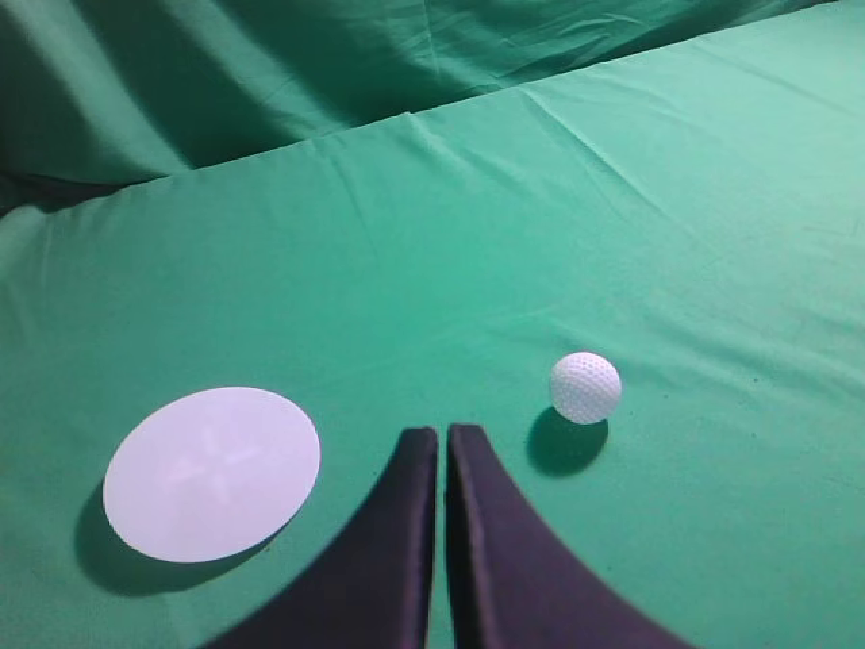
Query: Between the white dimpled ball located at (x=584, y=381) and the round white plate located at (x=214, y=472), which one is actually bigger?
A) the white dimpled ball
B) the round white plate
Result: B
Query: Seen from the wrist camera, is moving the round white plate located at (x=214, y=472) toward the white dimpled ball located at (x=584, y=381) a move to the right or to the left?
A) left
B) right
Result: B
